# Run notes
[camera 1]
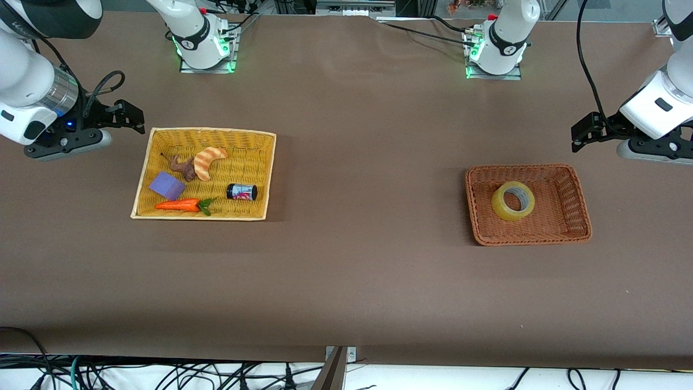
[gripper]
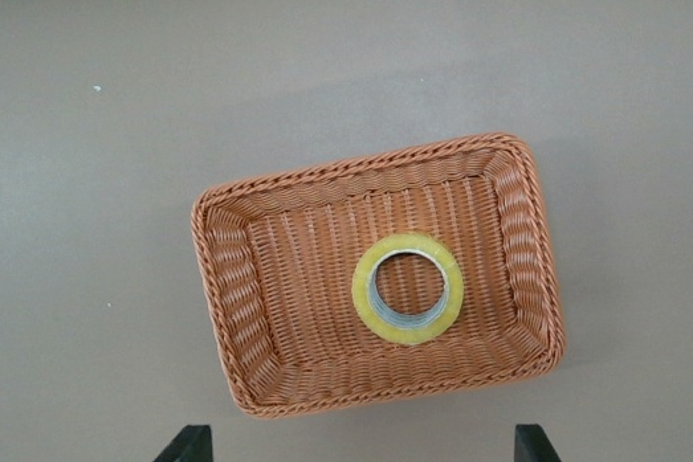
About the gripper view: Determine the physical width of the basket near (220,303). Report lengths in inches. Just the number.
13.3
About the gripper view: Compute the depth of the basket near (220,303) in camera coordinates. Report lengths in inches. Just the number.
20.1
